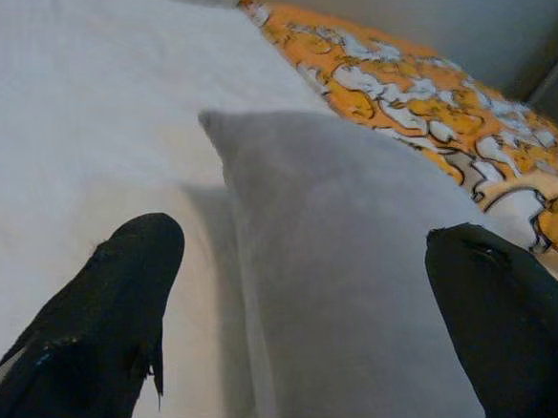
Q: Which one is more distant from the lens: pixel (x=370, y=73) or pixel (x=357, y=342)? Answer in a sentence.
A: Pixel (x=370, y=73), it's more distant.
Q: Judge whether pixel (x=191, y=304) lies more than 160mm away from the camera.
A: Yes
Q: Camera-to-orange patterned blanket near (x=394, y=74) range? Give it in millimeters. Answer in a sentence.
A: The depth is 964mm.
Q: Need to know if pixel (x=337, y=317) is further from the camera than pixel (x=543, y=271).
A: Yes
